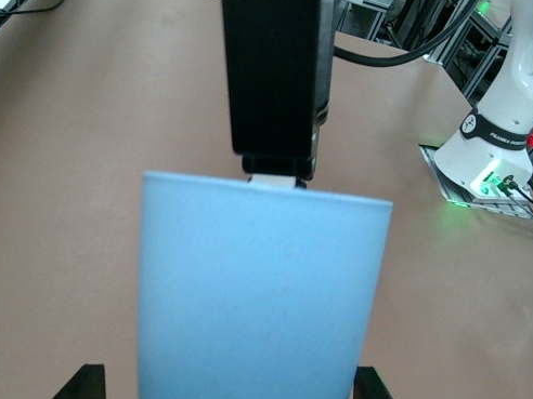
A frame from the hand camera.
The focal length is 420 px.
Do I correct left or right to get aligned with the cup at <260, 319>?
Right, no doubt.
